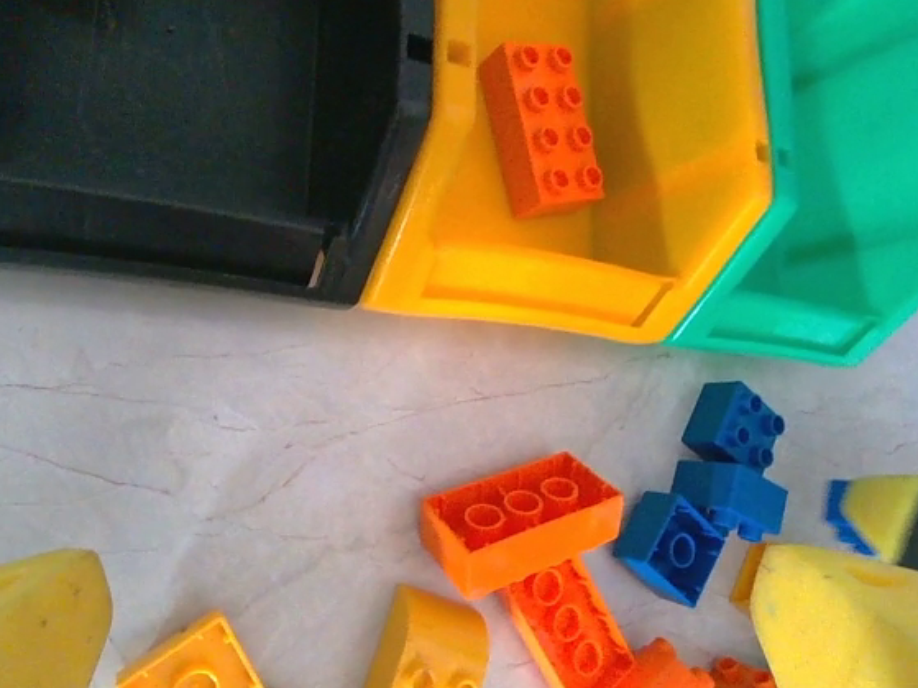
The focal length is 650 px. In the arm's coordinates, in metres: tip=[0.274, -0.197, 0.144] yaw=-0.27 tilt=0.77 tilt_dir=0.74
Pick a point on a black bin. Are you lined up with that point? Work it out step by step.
Black bin: at (155, 238)
Going straight down, the gripper lands at: (243, 515)
Offset right in the picture ≈ -0.033 m
Offset up in the picture ≈ 0.074 m
Picture right, in the arm's axes = (cos(yaw), sin(yaw)) = (cos(-0.27), sin(-0.27)) = (0.964, -0.267)
Picture up, in the arm's axes = (-sin(yaw), cos(yaw)) = (0.267, 0.964)
Move = offset right * picture right + offset up * picture up = -0.033 * (0.964, -0.267) + 0.074 * (0.267, 0.964) = (-0.012, 0.080) m
Goal = tip + move = (0.274, -0.197) + (-0.012, 0.080) = (0.262, -0.117) m
Length of the move = sqrt((-0.012)^2 + 0.080^2) = 0.081 m
Lined up (within 0.02 m)? 0.081 >= 0.02, so no
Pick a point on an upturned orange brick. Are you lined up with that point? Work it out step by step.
Upturned orange brick: at (524, 521)
Going straight down, the gripper lands at: (243, 515)
Offset right in the picture ≈ 0.087 m
Offset up in the picture ≈ -0.004 m
Picture right, in the arm's axes = (cos(yaw), sin(yaw)) = (cos(-0.27), sin(-0.27)) = (0.964, -0.267)
Picture up, in the arm's axes = (-sin(yaw), cos(yaw)) = (0.267, 0.964)
Move = offset right * picture right + offset up * picture up = 0.087 * (0.964, -0.267) + (-0.004) * (0.267, 0.964) = (0.083, -0.027) m
Goal = tip + move = (0.274, -0.197) + (0.083, -0.027) = (0.357, -0.224) m
Length of the move = sqrt(0.083^2 + (-0.027)^2) = 0.087 m
Lined up (within 0.02 m)? 0.087 >= 0.02, so no
